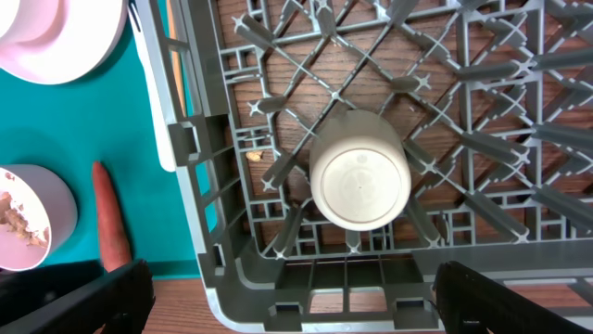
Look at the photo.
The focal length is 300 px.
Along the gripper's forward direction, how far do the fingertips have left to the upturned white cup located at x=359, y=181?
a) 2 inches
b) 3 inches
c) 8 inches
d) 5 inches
b
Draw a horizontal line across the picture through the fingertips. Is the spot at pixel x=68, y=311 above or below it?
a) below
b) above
a
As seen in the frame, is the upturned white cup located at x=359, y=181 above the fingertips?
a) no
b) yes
b
